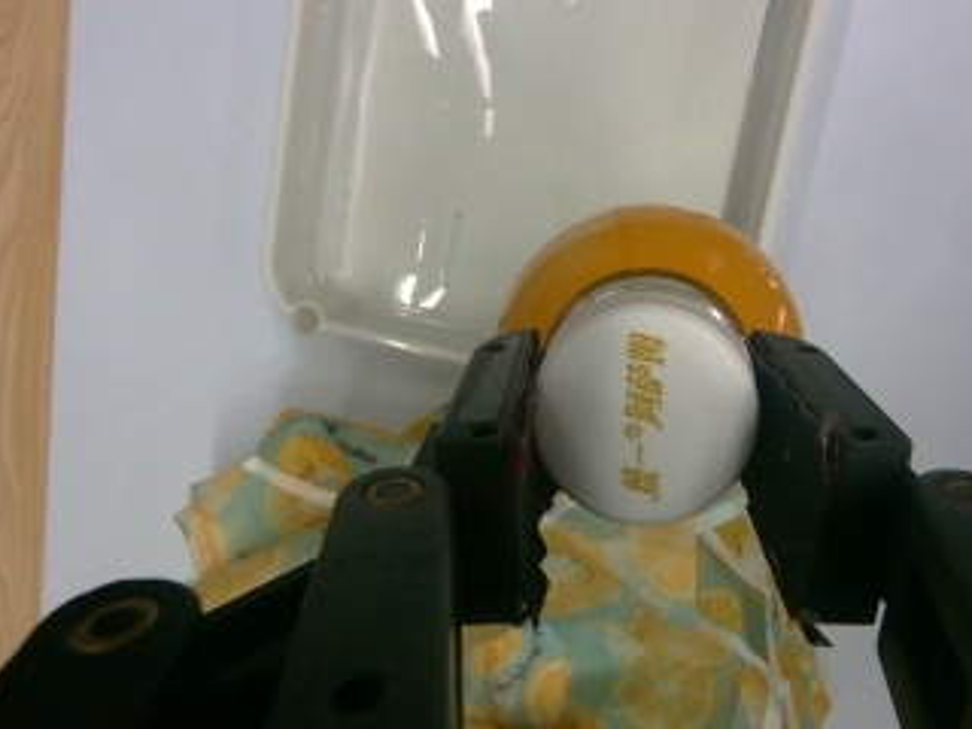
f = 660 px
For the white cap located at (648,393), the width is 0.030 m.
